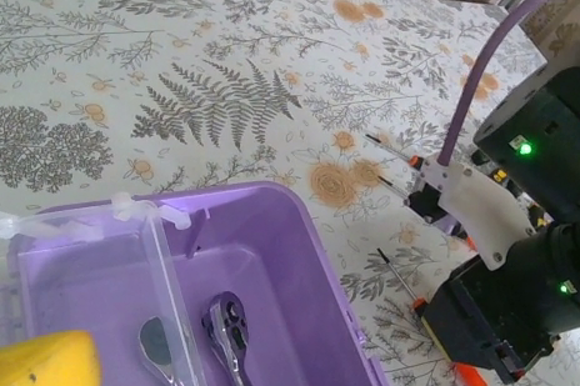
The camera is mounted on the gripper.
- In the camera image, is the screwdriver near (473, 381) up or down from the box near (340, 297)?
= down
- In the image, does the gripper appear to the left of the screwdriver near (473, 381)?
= yes
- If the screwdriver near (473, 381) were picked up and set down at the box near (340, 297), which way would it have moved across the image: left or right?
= left
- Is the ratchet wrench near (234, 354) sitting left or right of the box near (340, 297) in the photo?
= left
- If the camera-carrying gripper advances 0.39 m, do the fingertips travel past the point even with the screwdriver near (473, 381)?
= yes
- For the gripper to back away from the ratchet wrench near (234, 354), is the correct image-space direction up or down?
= up
